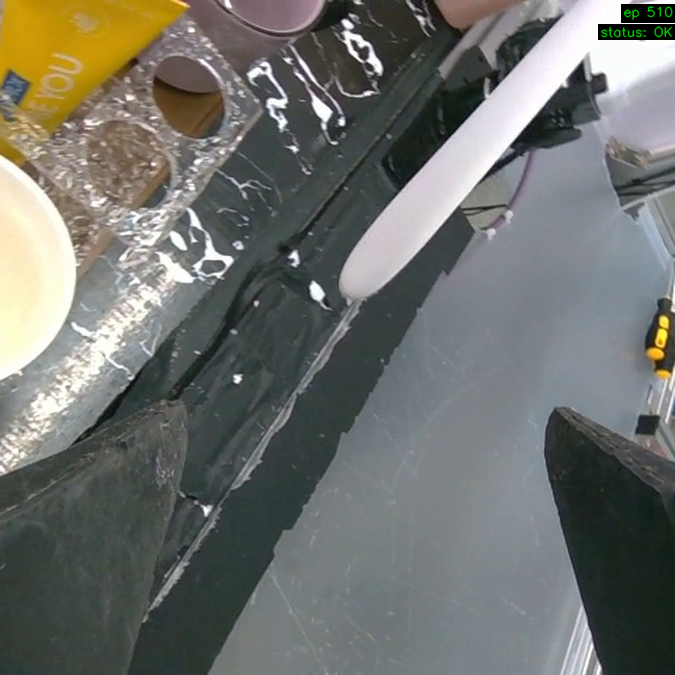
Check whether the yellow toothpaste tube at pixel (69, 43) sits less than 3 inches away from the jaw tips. no
